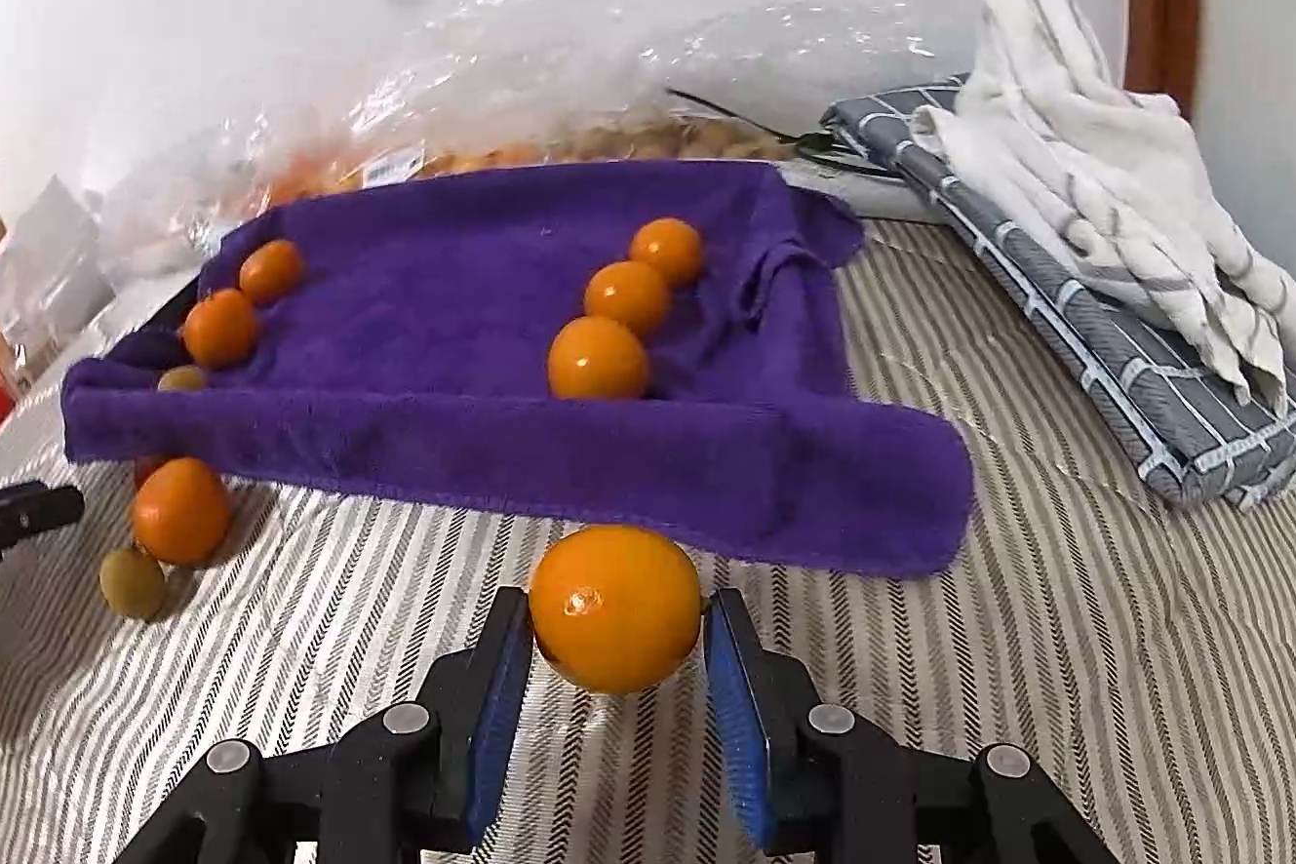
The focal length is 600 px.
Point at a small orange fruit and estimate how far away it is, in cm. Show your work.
Location: (614, 596)
Edges: (530, 609), (700, 609)
Apparent span = 700 − 530 = 170 px
Real span ≈ 3.2 cm
Distance from the camera = focal length × real span ÷ apparent span = 600 × 3.2 ÷ 170 = 11.3 cm
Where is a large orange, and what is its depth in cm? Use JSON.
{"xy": [180, 517], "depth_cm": 16.2}
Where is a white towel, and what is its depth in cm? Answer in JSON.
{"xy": [1096, 169], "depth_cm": 17.4}
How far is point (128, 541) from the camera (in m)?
0.18
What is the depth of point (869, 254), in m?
0.28
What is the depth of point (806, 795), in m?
0.07
